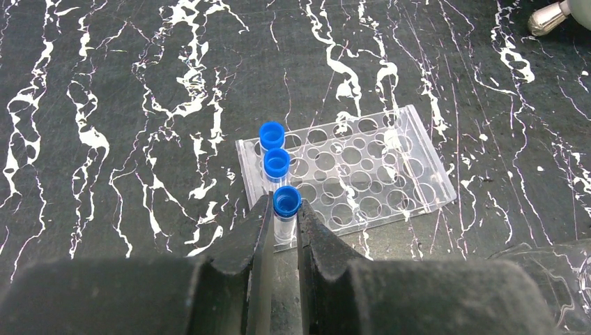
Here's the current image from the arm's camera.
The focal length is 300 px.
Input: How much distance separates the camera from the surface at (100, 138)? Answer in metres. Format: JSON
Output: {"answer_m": 0.244}
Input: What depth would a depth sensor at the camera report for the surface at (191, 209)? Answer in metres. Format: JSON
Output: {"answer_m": 0.222}
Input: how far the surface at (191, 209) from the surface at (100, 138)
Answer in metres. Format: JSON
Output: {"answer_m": 0.101}
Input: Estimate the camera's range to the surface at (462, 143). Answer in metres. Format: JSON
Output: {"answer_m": 0.249}
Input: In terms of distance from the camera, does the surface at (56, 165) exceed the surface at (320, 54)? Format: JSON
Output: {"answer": false}
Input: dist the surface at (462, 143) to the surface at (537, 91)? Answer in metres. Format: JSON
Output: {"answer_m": 0.100}
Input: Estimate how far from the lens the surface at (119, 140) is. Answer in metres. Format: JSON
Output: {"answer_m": 0.243}
